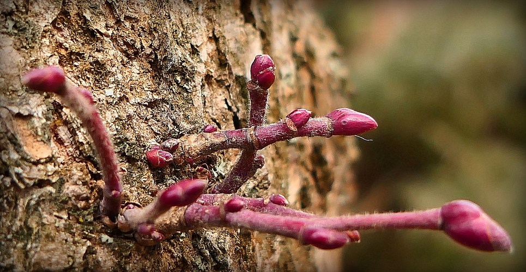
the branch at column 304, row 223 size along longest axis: 0.047m
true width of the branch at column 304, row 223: 0.003m
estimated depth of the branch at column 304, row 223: 0.075m
